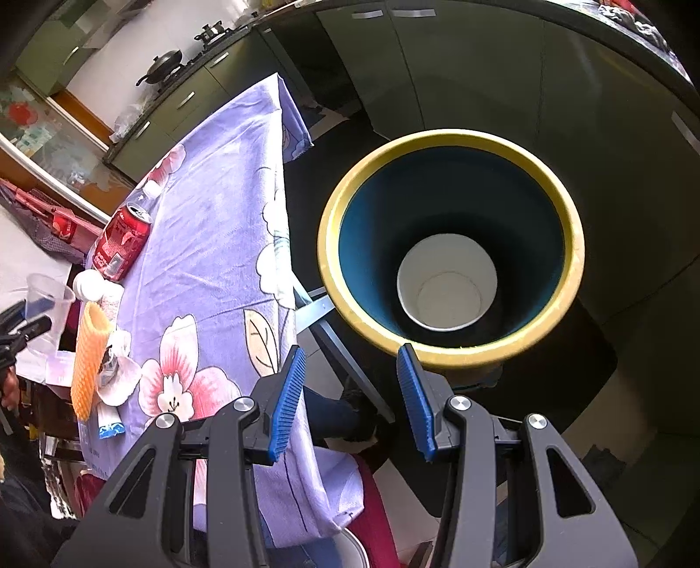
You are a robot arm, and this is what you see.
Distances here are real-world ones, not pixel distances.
The distance separating the point at column 227, row 152 and the point at column 258, row 204 is roughly 16 centimetres.
The distance separating the point at column 374, row 275 and the point at column 472, row 122 is roughly 56 centimetres.
The distance separating the point at column 332, row 130 and the point at column 229, row 459 is roughly 161 centimetres.
Of the point at column 472, row 122 and the point at column 229, row 459, the camera is farther from the point at column 472, row 122.
